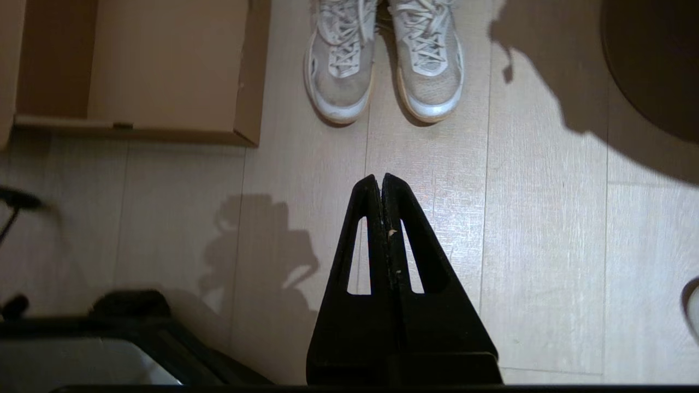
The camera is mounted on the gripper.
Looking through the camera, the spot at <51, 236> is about 599 mm away.
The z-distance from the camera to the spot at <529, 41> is 614 mm.
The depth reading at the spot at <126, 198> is 603 mm.
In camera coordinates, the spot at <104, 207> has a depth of 602 mm.
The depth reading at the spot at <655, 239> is 598 mm.
